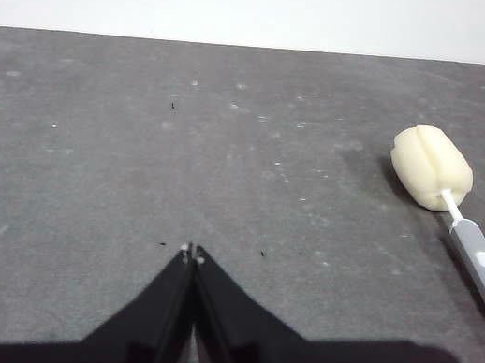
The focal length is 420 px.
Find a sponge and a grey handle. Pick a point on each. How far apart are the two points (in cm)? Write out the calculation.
Sponge: pixel (430, 165), depth ~ 36.1 cm
Grey handle: pixel (467, 235), depth ~ 31.1 cm
Gap in the image plane ~ 5.2 cm
Depth gap = 36.1 - 31.1 = 5.0 cm
Total distance = sqrt(gap in the image plane**2 + depth gap**2) = sqrt(5.2**2 + 5.0**2) = 7.2 cm
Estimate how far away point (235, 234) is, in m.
0.319
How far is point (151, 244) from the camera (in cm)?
30.2
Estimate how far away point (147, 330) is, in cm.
8.2
